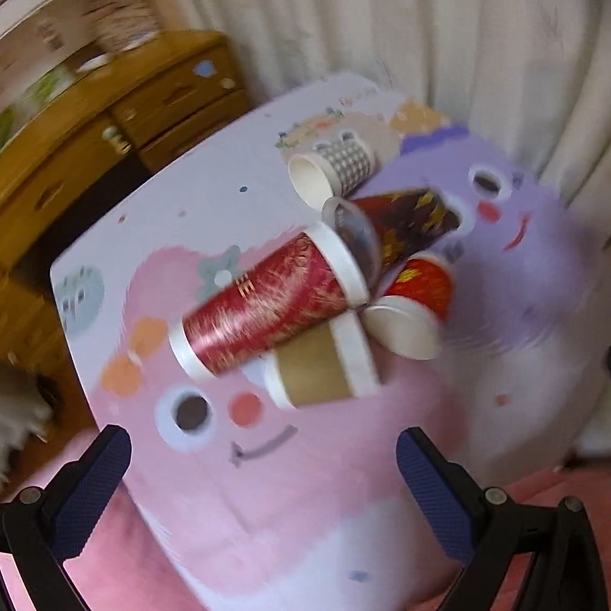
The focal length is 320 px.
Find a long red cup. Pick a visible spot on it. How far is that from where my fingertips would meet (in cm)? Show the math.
Where the fingertips would meet: at (265, 418), depth ≈ 13.1 cm
Long red cup: at (312, 279), depth ≈ 30.6 cm
Ahead = object depth − fingertip depth = 30.6 − 13.1 = 17.5 cm
Right of the fingertips ≈ 4.4 cm
Down from the fingertips ≈ -8.8 cm
Distance = √(ahead² + right² + down²) = √(17.5² + 4.4² + (-8.8)²) = 20.1 cm
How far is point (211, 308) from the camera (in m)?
0.344
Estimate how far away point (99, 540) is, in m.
0.479
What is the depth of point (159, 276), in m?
0.488
